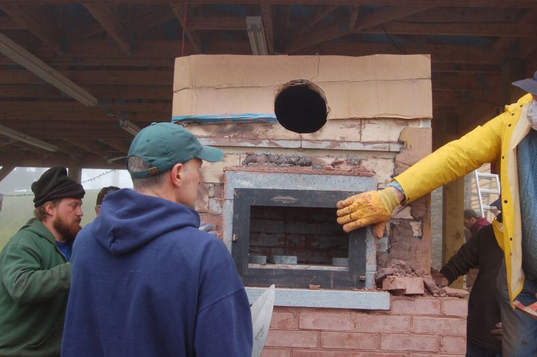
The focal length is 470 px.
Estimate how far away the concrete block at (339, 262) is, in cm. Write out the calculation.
Opposite edges: (332, 261), (348, 262)
Actual span: about 10.2 cm
Span in the image = sqrt((348 - 332)^2 + (262 - 261)^2) = 16 px
Distance = focal length * actual span / span in the image = 470 * 10.2 / 16 = 299.6 cm
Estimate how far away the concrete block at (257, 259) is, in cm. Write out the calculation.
Opposite edges: (249, 259), (266, 260)
Actual span: about 10.9 cm
Span in the image = sqrt((266 - 249)^2 + (260 - 259)^2) = 17 px
Distance = focal length * actual span / span in the image = 470 * 10.9 / 17 = 301.4 cm
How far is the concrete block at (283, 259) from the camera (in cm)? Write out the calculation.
Opposite edges: (269, 259), (297, 260)
Actual span: about 18.1 cm
Span in the image = sqrt((297 - 269)^2 + (260 - 259)^2) = 28 px
Distance = focal length * actual span / span in the image = 470 * 18.1 / 28 = 303.8 cm
